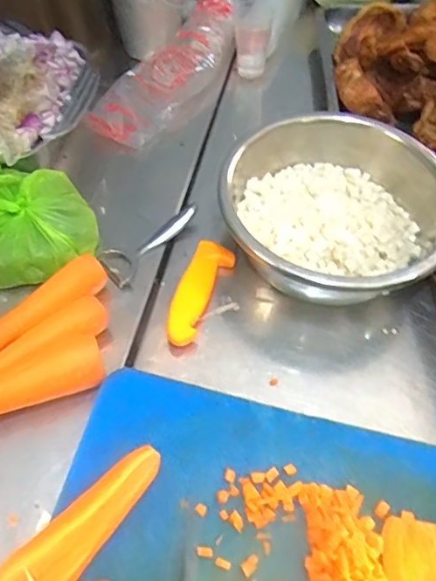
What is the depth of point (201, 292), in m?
0.599
